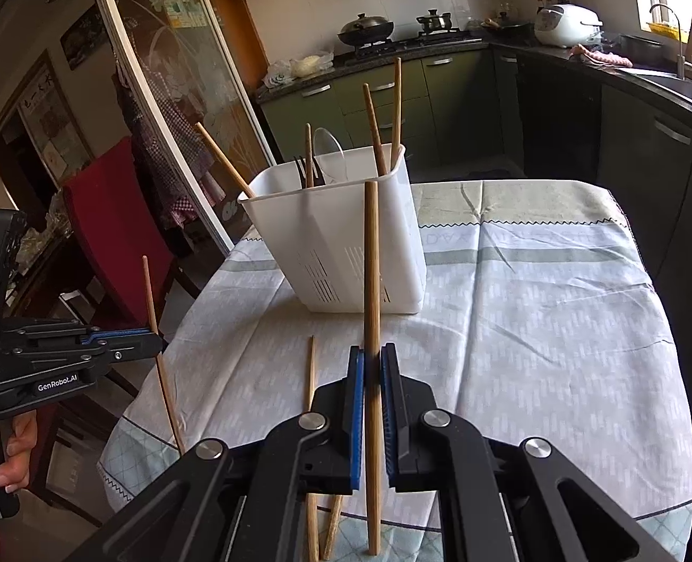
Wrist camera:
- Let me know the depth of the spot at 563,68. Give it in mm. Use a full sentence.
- In camera coordinates, the spot at 563,68 has a depth of 769 millimeters.
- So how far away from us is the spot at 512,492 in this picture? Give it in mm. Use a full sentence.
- The spot at 512,492 appears at a camera distance of 61 millimeters.
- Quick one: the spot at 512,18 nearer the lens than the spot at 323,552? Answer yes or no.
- no
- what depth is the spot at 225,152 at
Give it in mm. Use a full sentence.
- Looking through the camera, the spot at 225,152 is about 1164 millimeters away.
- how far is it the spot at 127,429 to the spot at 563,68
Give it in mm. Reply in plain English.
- Straight-line distance, the spot at 127,429 to the spot at 563,68: 1464 millimeters.
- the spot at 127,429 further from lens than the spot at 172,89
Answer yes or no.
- no
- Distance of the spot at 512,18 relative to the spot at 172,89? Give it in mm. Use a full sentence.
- The spot at 512,18 lies at a distance from the spot at 172,89 of about 1796 millimeters.
